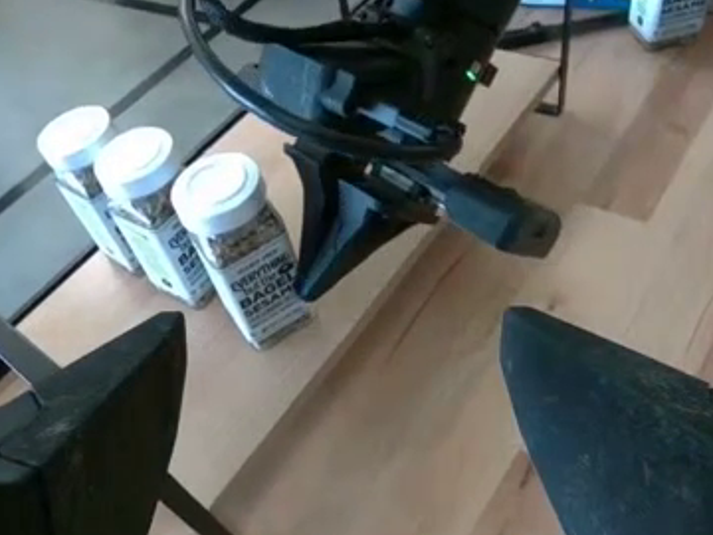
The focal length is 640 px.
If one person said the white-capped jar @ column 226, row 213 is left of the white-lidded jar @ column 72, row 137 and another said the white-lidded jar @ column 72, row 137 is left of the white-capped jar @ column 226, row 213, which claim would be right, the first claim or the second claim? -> the second claim
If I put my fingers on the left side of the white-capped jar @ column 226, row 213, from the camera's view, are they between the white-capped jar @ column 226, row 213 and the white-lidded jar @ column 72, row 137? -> yes
